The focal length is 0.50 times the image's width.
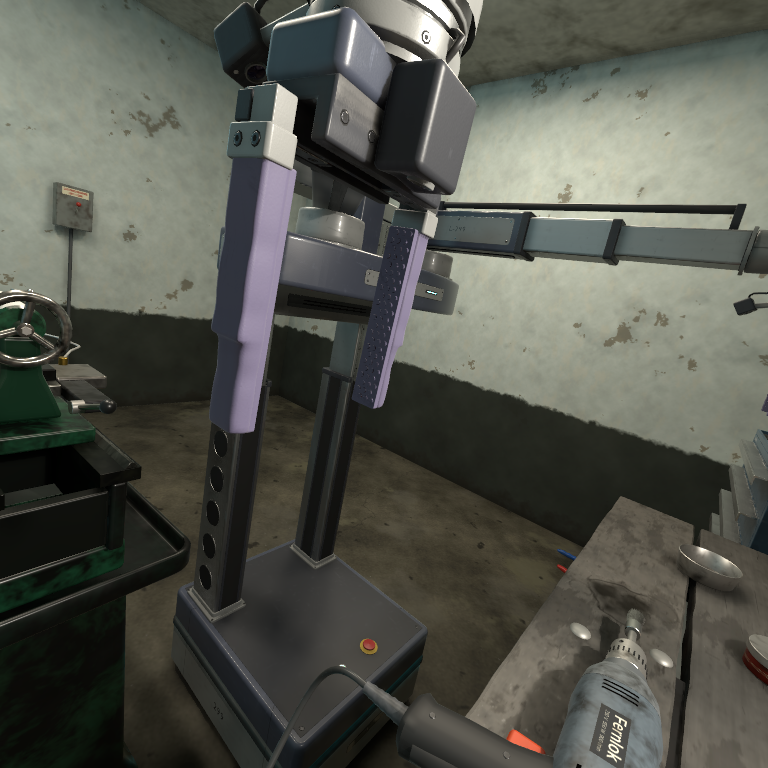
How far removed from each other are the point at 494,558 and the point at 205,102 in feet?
11.542

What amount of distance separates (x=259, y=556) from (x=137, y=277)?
2422 millimetres

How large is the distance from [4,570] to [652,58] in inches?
119.52

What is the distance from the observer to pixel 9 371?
0.646 meters

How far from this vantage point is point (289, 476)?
8.060 ft

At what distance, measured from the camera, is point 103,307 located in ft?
9.021

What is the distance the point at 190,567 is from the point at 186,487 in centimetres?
63.8

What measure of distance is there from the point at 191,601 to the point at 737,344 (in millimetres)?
2411

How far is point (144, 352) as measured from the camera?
3026 millimetres

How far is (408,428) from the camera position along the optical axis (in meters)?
3.066

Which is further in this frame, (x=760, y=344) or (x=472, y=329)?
(x=472, y=329)

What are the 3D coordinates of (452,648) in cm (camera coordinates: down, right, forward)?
(94.5, 24.5, 143.9)

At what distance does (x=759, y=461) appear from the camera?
1.076 m

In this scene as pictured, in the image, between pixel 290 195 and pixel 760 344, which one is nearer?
pixel 290 195

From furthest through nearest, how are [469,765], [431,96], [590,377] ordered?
[590,377], [469,765], [431,96]

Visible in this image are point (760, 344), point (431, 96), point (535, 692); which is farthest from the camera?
point (760, 344)

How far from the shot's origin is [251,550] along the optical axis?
5.702ft

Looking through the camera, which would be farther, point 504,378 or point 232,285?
point 504,378

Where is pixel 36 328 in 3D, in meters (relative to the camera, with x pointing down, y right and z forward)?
(-0.091, -0.570, 0.661)

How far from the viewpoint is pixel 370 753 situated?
3.470ft

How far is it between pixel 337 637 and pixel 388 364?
3.613 ft

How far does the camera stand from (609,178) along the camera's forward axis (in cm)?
215.5

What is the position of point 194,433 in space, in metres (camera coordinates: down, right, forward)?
(0.344, -1.317, 2.799)
